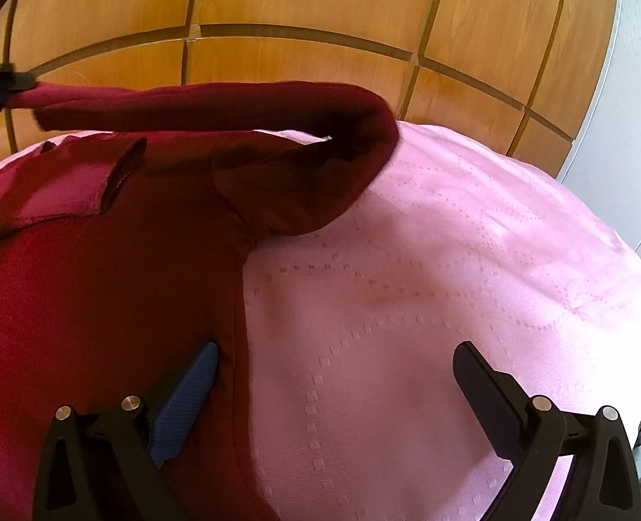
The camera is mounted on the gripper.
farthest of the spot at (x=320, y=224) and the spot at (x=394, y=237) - the spot at (x=394, y=237)
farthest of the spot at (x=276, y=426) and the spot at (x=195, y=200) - the spot at (x=195, y=200)
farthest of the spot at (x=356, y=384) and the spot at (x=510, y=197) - the spot at (x=510, y=197)
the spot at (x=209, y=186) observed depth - 16.9 cm
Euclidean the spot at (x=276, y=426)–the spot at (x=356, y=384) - 3.8 cm
